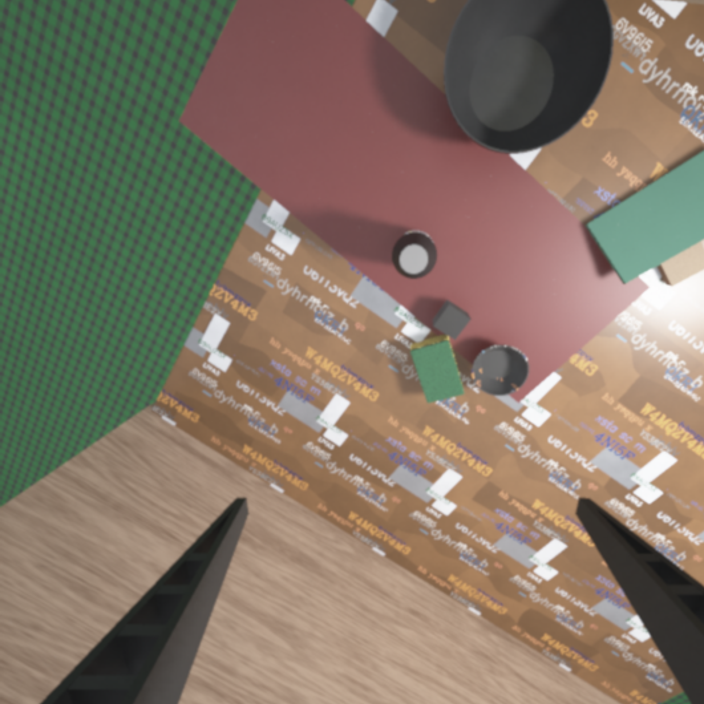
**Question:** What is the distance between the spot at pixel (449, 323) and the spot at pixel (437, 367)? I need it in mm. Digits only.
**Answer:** 70

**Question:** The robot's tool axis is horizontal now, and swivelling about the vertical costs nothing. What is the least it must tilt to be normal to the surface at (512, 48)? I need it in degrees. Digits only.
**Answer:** 90

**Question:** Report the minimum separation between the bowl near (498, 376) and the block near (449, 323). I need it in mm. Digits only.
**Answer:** 42

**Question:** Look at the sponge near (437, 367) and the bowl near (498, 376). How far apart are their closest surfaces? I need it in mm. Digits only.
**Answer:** 18

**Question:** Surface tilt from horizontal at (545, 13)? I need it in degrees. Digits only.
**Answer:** 53

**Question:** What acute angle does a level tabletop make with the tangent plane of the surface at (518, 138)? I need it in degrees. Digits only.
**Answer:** 52

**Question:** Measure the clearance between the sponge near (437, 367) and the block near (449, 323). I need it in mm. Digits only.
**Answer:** 6

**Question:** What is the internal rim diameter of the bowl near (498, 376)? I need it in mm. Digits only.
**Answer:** 77

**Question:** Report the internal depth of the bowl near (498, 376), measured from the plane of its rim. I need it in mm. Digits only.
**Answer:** 25

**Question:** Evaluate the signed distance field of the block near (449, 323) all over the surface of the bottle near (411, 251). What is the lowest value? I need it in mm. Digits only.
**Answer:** 59

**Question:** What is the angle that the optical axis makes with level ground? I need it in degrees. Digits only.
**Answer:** 68

